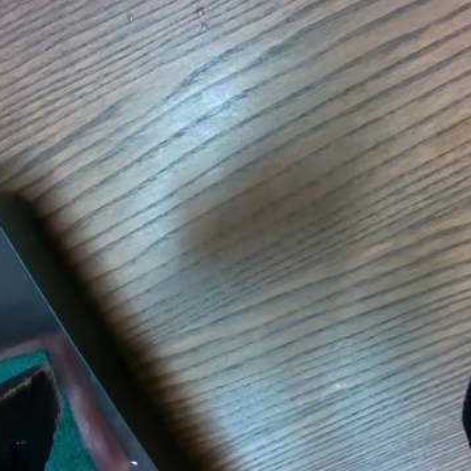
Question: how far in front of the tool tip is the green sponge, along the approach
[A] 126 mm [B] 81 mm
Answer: B

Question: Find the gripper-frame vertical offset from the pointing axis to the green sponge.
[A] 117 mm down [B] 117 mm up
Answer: A

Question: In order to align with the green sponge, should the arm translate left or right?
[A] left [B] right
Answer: A

